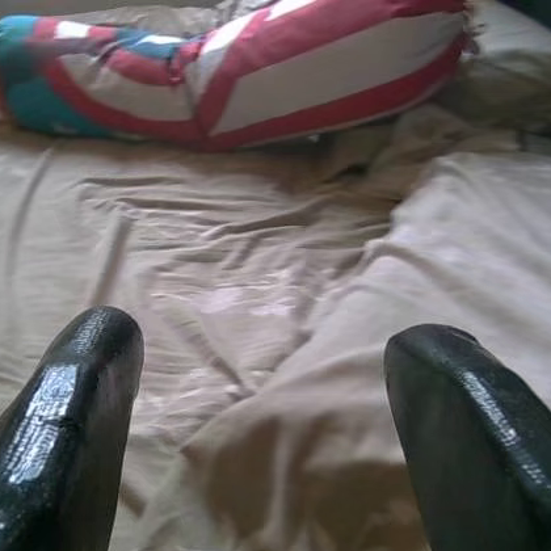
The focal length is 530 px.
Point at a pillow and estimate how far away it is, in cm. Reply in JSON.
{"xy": [287, 71], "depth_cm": 69.7}
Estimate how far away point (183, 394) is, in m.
0.436
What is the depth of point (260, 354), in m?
0.473
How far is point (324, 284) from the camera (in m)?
0.572
